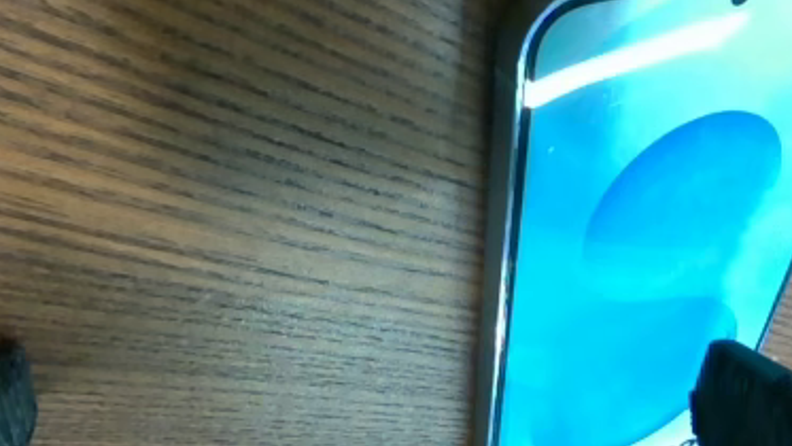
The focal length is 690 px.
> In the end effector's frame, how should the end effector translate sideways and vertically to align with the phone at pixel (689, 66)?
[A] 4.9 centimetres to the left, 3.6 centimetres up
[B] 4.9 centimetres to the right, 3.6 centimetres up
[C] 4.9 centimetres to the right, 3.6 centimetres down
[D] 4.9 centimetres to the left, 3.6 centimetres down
[B]
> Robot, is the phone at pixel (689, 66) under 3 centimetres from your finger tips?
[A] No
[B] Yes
[A]
